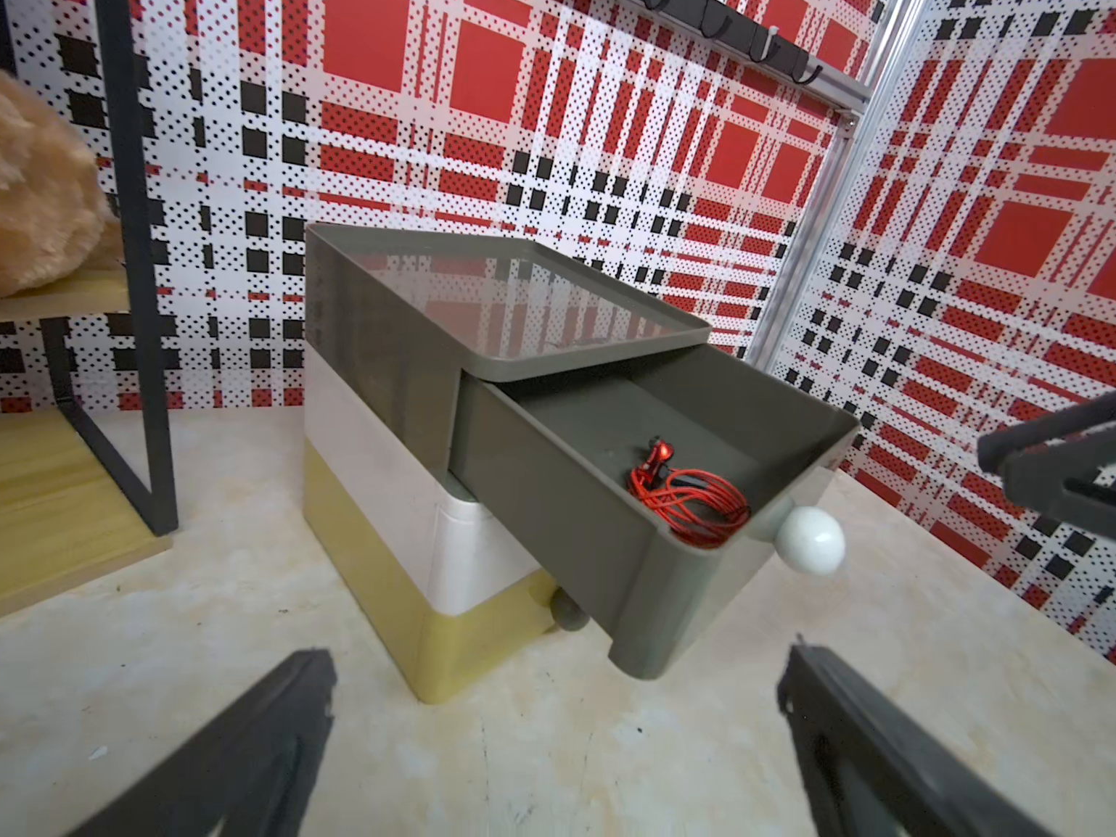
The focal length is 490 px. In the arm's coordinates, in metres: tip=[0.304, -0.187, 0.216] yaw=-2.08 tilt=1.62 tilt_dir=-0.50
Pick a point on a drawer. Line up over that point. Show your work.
Drawer: pixel (585, 530)
Spot straight below the gripper: below the picture
Error right in the picture ≈ 0.017 m
Error up in the picture ≈ 0.080 m
Picture right, in the arm's axes = (cos(yaw), sin(yaw)) = (cos(-2.08), sin(-2.08)) = (-0.487, -0.873)
Picture up, in the arm's axes = (-sin(yaw), cos(yaw)) = (0.873, -0.487)
Move = error right × picture right + error up × picture up = 0.017 × (-0.487, -0.873) + 0.080 × (0.873, -0.487) = (0.062, -0.054) m
New position = tip + move = (0.304, -0.187) + (0.062, -0.054) = (0.366, -0.241) m
Distance to move = √(0.062² + (-0.054)²) = 0.082 m
Lined up before the move (within 0.02 m)? 0.082 ≥ 0.02, so no
